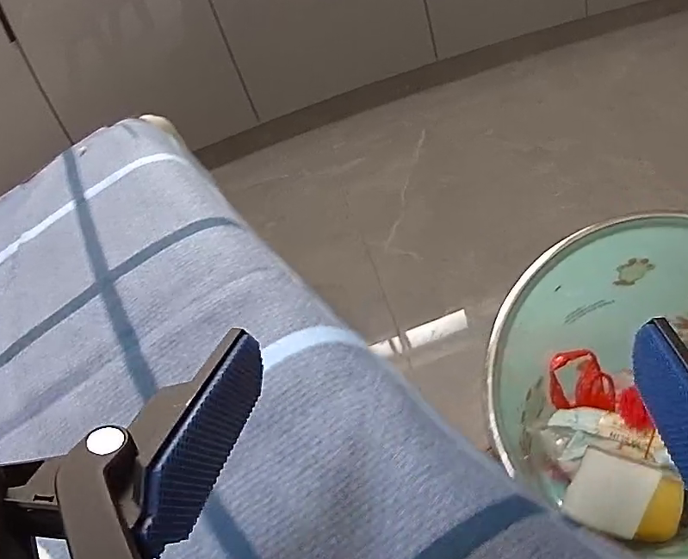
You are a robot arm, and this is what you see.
| the spot at (324, 101) depth | 44.7 inches. |
| the spot at (98, 175) distance to camera | 13.9 inches. |
| sensor-to-spot at (286, 246) distance | 39.3 inches. |
| estimated depth of the spot at (511, 309) | 11.7 inches. |
| farther one between the spot at (670, 224) and the spot at (576, 208) | The spot at (576, 208). |
| the spot at (221, 78) range from camera | 41.2 inches. |
| distance the spot at (324, 101) to the spot at (511, 309) | 37.2 inches. |
| the spot at (221, 78) ↔ the spot at (670, 224) distance | 38.2 inches. |
